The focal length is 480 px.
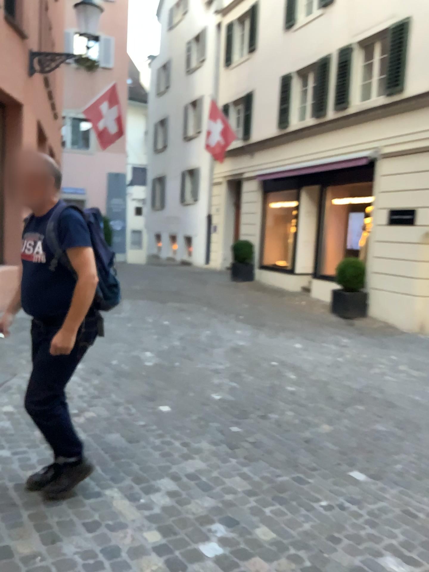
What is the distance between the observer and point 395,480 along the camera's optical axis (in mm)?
3127

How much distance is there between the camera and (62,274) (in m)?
2.17

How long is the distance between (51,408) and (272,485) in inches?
53.7

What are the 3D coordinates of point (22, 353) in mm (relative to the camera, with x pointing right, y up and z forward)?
(-1892, -725, 4785)

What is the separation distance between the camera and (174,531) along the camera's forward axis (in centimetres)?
220

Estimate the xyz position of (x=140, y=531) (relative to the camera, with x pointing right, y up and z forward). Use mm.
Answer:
(-327, -1131, 2170)

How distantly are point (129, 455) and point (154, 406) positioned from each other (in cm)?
94

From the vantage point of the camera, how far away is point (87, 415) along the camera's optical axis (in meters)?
3.46

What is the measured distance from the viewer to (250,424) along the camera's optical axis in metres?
3.75

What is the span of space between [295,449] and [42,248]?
2245 millimetres

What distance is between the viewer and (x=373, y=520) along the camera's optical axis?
2572 millimetres

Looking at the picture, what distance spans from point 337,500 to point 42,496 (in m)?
1.59

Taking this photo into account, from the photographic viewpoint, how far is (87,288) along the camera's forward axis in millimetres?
2148

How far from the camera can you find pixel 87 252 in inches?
84.1

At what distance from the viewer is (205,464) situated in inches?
116

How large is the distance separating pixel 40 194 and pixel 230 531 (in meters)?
1.80

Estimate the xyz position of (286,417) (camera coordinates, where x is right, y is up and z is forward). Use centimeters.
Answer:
(60, -115, 402)
